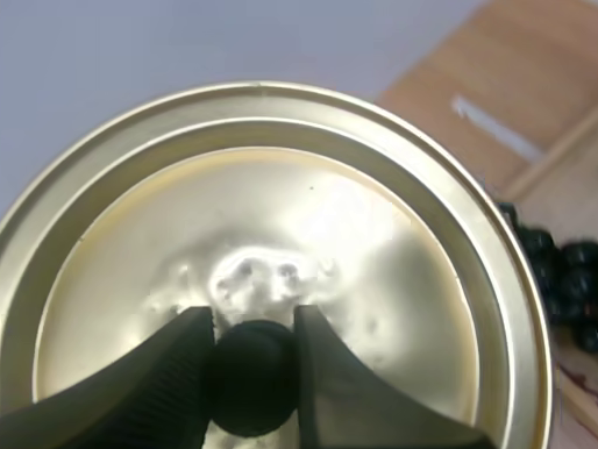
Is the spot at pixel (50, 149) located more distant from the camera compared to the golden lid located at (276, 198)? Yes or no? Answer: Yes.
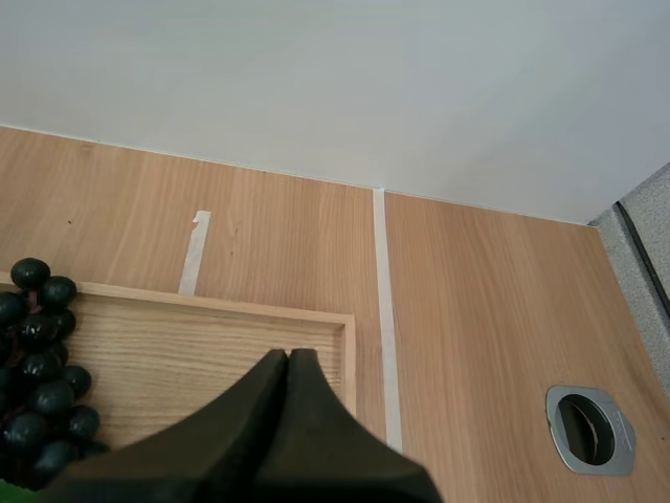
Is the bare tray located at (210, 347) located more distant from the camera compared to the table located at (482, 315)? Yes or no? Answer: No.
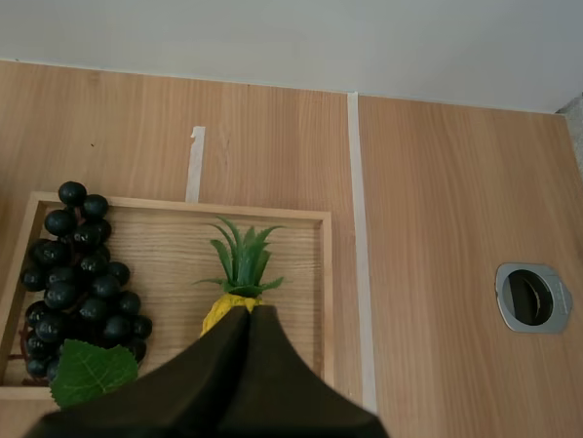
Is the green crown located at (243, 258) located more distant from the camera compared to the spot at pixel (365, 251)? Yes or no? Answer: No.
